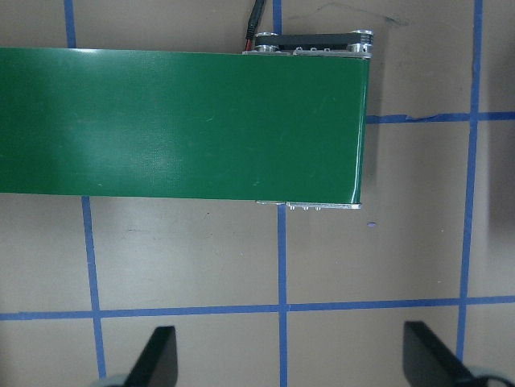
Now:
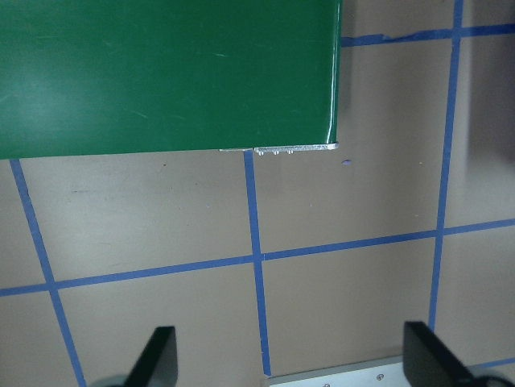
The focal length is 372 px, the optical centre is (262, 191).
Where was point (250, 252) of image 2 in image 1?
[276, 302]
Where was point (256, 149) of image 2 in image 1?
[288, 203]
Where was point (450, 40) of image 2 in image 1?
[468, 123]
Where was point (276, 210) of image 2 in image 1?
[303, 263]
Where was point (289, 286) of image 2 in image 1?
[311, 340]
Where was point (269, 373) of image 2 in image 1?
out of view
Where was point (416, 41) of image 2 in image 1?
[436, 122]
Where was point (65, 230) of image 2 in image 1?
[116, 264]
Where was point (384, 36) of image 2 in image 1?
[407, 116]
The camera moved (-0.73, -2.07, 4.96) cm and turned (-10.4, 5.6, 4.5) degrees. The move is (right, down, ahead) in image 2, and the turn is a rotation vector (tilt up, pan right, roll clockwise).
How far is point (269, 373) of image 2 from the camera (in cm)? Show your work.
Same point in image 1: out of view, so can't triangulate
Depth ~ 52.3 cm
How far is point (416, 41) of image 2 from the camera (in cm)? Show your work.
Same point in image 1: (436, 122)
Lens distortion: small
Without the rotation = (436, 122) rotated by (10.4, -5.6, -4.5) degrees = (393, 41)
Disparity in x = 393 - 416 = -23 px
Pixels from centre = 393 - 262 = 131 px
Depth = (focal length * move right - pixels from centre * move ahead) / disparity = (372 * (-0.73) - 131 * 4.96) / (-23) = (-271.56 - 649.76) / (-23) = -921.32 / (-23) = 40.1 cm
